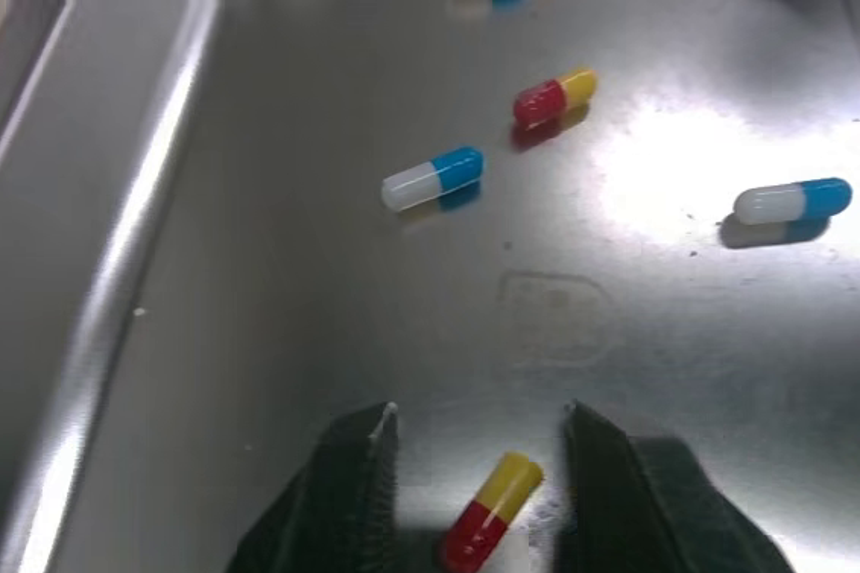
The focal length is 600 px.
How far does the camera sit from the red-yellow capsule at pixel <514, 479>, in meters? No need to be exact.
0.10 m.
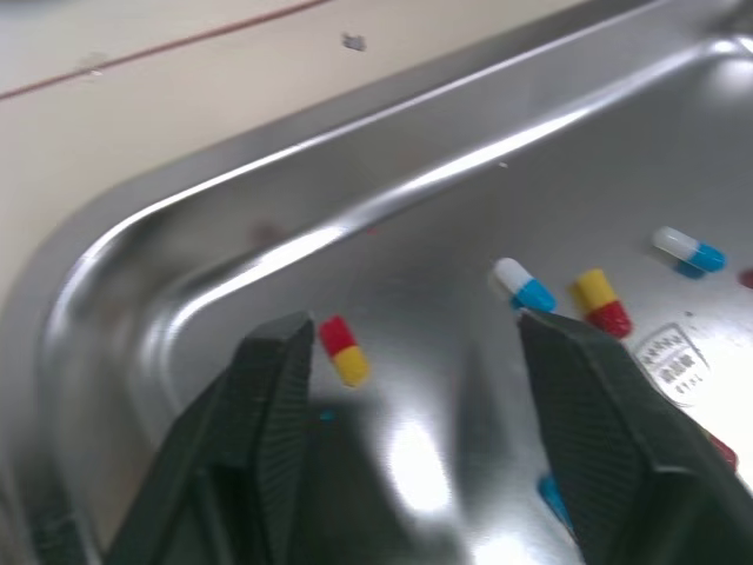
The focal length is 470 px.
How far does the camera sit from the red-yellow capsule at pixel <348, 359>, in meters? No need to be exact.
0.12 m.
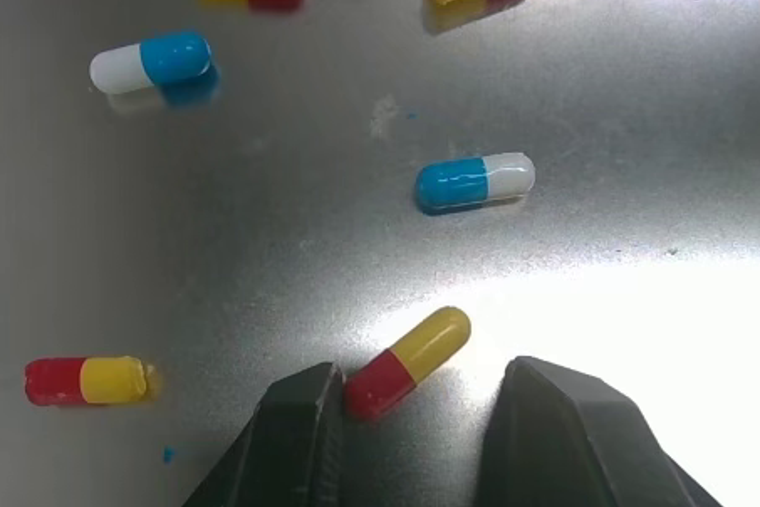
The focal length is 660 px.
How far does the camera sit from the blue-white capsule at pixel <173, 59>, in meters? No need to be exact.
0.11 m.
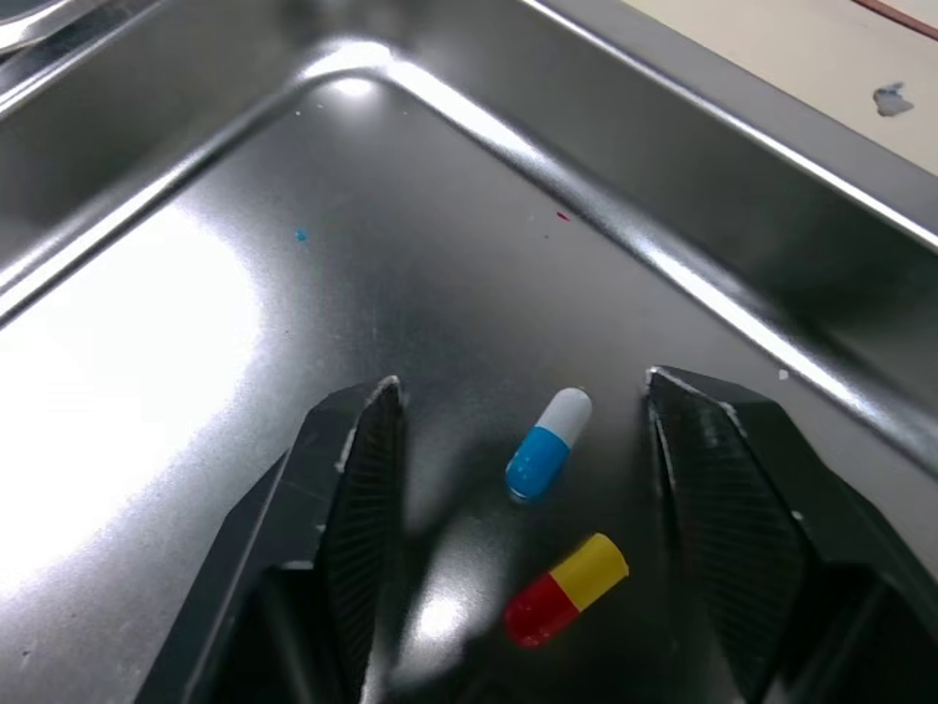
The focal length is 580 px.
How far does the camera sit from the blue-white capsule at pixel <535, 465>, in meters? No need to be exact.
0.10 m.
